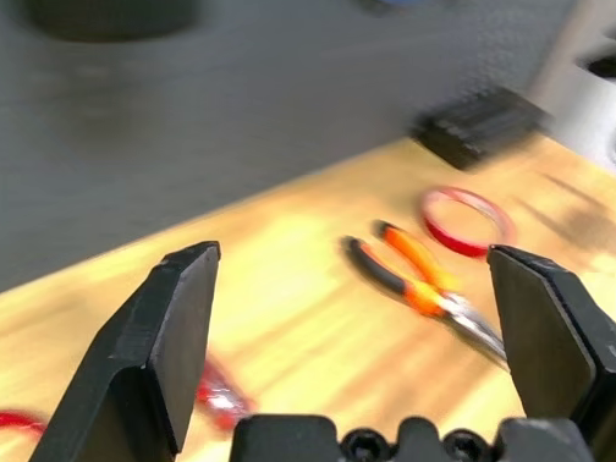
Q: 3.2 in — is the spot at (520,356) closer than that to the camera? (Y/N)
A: N.
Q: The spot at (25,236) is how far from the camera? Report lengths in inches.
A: 11.5
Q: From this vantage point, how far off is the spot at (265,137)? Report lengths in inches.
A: 15.1
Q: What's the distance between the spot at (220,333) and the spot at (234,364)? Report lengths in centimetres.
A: 2.5
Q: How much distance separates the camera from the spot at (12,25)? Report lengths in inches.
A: 8.8
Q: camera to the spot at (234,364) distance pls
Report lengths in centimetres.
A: 30.2
